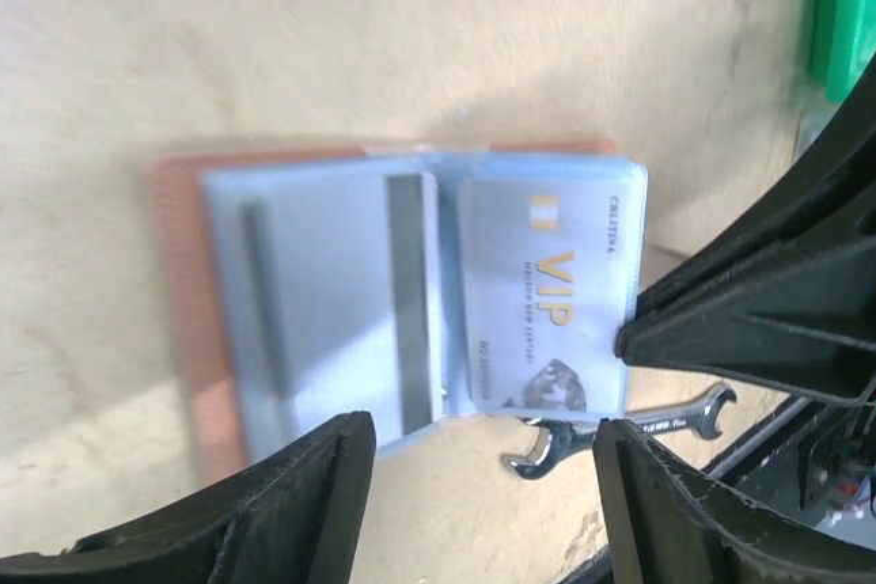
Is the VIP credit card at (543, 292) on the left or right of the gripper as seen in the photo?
From what I can see, right.
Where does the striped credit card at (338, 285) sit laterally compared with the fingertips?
About 0.044 metres left.
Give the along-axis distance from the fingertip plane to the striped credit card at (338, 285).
Around 0.042 metres forward.
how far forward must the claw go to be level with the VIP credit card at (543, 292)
0.056 metres or so.
